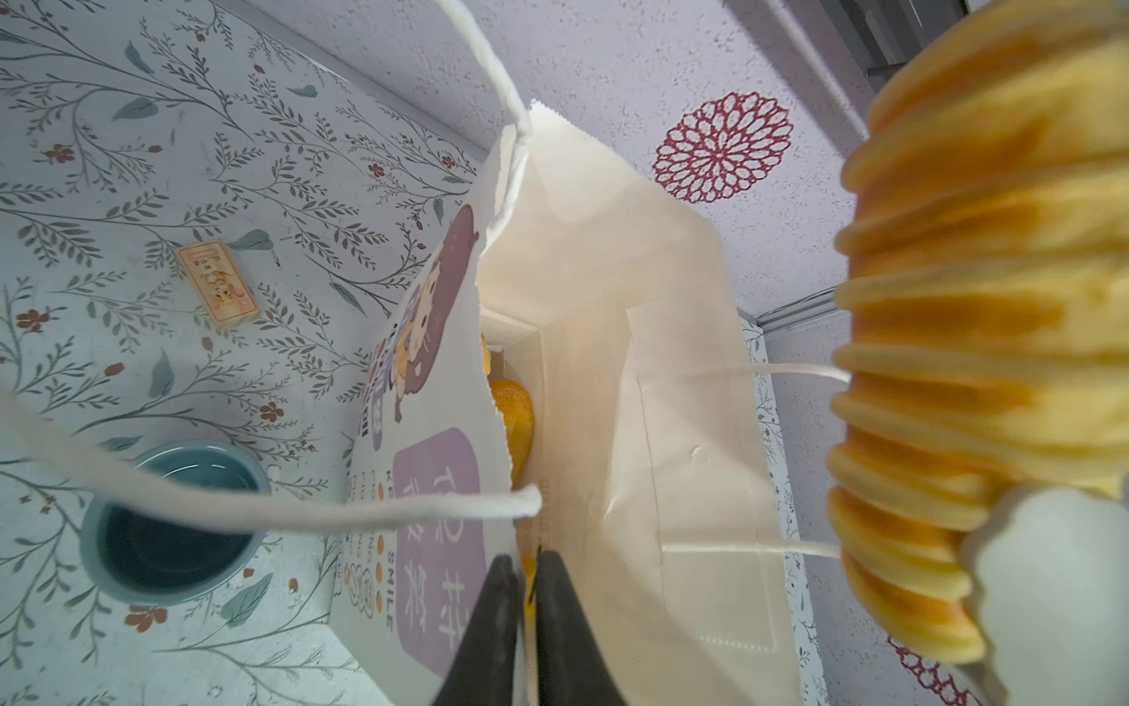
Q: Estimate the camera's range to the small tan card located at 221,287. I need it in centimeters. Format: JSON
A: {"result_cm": 29.2}
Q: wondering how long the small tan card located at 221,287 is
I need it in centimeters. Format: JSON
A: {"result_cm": 6.2}
